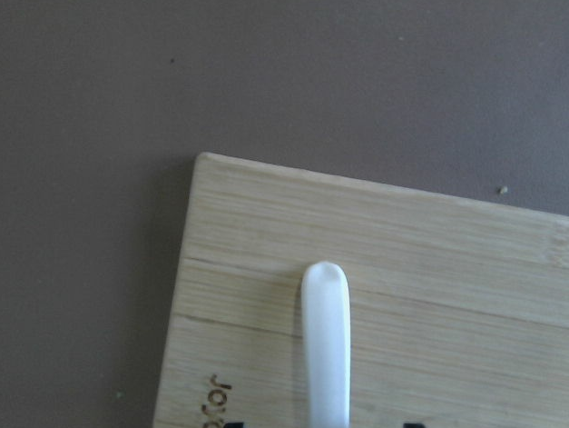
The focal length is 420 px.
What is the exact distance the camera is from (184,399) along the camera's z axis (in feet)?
0.55

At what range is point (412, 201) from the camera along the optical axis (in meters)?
0.16

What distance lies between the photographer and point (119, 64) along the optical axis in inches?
6.87

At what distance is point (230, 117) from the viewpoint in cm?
17.5

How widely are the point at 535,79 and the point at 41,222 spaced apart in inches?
8.49

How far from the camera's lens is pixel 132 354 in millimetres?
185

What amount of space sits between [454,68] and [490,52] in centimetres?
1.6

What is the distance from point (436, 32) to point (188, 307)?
0.486 feet

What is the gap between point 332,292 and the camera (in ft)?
0.50

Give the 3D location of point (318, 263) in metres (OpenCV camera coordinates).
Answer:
(0.013, 0.019, 0.160)

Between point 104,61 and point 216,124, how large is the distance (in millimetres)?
53

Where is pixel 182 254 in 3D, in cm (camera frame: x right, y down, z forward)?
(-3.9, 1.6, 16.3)

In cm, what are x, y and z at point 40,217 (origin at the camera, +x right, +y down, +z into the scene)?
(-10.5, 0.2, 18.1)

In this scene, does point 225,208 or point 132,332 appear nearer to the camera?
point 225,208

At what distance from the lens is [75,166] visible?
0.18 m

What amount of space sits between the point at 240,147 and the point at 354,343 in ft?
0.30

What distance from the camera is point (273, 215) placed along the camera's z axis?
0.16 metres

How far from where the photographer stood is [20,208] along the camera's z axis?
181mm

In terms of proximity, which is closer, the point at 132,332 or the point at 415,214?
the point at 415,214

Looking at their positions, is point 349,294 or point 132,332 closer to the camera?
point 349,294

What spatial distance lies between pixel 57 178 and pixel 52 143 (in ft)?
0.05
